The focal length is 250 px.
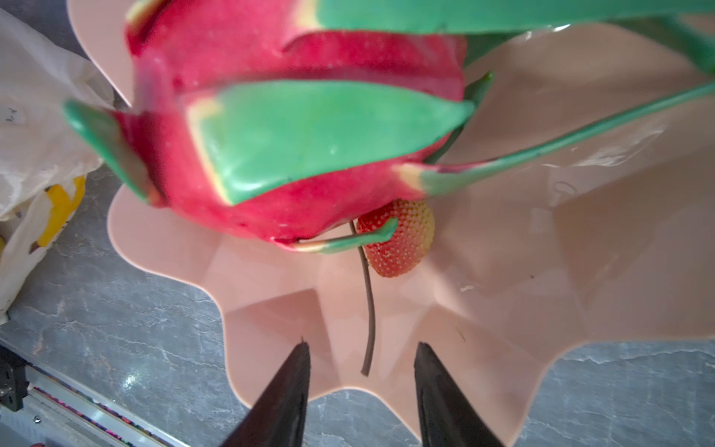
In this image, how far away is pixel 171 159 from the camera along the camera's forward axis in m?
0.067

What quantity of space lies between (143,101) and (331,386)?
0.125 m

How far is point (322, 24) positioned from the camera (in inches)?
1.97

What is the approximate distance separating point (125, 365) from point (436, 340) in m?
0.313

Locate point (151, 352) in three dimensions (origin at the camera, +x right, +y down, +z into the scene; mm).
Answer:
(-199, 122, 237)

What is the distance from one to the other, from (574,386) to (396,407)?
4.55 inches

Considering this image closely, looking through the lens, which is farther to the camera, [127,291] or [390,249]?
[127,291]

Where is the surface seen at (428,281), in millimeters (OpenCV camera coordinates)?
(37, 34, 138)

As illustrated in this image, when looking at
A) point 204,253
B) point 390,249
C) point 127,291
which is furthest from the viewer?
point 127,291

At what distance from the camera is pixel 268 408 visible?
0.063 meters

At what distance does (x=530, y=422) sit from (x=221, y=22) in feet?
0.768

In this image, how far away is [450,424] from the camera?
0.200 feet

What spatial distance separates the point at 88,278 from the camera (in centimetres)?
24.3

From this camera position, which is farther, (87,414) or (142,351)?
(87,414)

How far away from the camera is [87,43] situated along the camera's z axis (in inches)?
4.53

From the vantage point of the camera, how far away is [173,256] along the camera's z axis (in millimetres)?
132

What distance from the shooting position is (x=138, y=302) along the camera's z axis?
0.755ft
